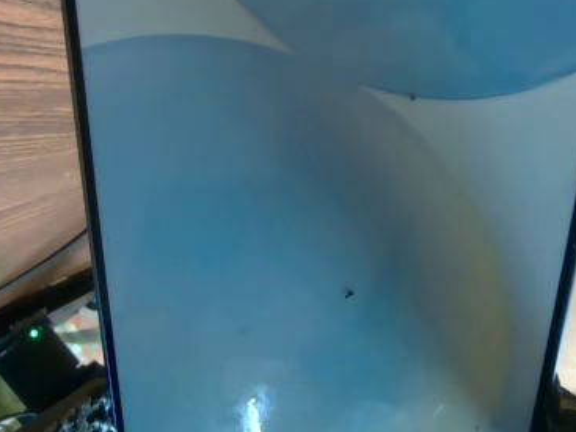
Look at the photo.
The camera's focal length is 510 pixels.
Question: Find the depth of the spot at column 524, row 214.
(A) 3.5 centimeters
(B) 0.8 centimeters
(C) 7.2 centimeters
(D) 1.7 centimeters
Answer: C

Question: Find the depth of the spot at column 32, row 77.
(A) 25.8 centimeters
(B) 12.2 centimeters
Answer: A

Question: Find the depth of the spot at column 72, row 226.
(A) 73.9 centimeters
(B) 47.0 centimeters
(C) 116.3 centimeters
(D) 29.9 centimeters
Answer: B

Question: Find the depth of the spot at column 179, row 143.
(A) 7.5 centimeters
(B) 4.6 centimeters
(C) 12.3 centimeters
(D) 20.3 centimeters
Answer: A

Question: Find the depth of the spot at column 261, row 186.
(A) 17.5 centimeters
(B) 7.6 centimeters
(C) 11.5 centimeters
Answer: B

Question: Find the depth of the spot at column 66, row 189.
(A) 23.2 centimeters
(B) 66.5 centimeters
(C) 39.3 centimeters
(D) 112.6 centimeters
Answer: C

